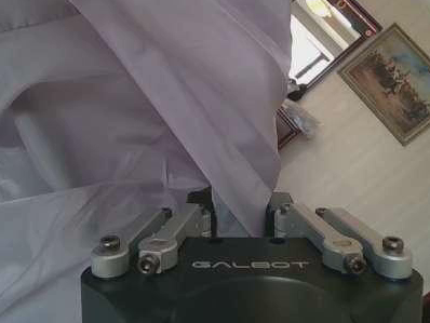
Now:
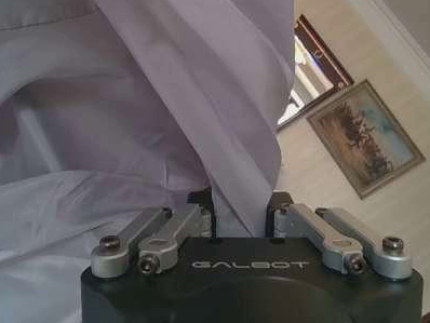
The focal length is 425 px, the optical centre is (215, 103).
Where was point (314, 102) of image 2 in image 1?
[344, 54]
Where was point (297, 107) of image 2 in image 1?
[327, 61]
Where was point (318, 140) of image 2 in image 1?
[352, 93]
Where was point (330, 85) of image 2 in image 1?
[357, 35]
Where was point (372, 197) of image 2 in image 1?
[414, 142]
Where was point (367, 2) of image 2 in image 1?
out of view
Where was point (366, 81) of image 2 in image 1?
[395, 25]
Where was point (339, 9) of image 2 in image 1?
out of view
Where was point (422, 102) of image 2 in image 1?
out of view
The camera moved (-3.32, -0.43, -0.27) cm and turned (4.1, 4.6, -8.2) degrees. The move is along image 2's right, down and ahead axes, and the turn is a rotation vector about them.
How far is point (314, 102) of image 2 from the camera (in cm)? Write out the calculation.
Match in image 1: (344, 54)
Lens distortion: small
Corrected for the turn = (344, 54) rotated by (-4.1, -4.6, 8.2) degrees = (311, 101)
Disparity in x = 311 - 314 = -3 px, too small to triangulate
Estimated depth ≈ 360.7 cm
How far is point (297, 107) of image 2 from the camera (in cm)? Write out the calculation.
Match in image 1: (327, 61)
Lens distortion: small
Corrected for the turn = (327, 61) rotated by (-4.1, -4.6, 8.2) degrees = (294, 106)
Disparity in x = 294 - 297 = -3 px, too small to triangulate
Estimated depth ≈ 354.9 cm
